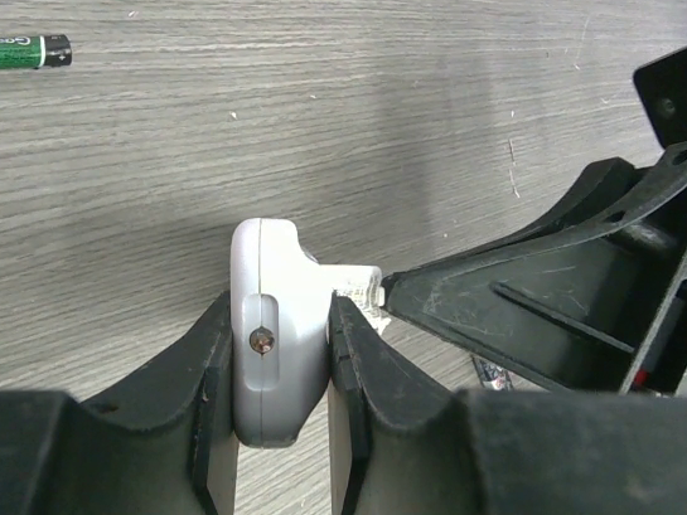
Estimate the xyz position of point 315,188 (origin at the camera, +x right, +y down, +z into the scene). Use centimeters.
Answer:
(-1.3, -3.2, 25.3)

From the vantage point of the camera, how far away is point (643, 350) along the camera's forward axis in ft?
0.604

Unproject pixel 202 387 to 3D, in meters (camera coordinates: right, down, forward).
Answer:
(-0.022, 0.021, 0.085)

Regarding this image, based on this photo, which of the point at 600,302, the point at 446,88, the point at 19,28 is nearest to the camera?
the point at 19,28

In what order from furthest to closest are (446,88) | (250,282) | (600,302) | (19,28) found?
(446,88)
(600,302)
(19,28)
(250,282)

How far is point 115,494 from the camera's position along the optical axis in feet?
0.157

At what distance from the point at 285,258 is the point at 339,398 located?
0.030 metres

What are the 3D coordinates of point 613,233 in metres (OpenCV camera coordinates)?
(0.090, -0.008, 0.192)

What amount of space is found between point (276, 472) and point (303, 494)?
0.021 meters

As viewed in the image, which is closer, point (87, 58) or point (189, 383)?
point (189, 383)

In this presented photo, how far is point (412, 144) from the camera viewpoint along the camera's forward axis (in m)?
0.297

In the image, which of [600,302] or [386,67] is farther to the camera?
[386,67]

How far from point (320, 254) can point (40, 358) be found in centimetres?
12.7

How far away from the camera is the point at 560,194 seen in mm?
403

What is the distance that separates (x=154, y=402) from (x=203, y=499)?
1.7 cm

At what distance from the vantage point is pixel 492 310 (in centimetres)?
19.4

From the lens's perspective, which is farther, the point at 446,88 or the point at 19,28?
the point at 446,88

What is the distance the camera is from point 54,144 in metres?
0.176

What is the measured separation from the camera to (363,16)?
0.270 meters

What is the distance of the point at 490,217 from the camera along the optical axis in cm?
34.6

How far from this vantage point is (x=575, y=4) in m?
0.410

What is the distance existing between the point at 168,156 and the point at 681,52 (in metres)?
0.207

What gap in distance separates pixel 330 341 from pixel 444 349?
21.7 centimetres
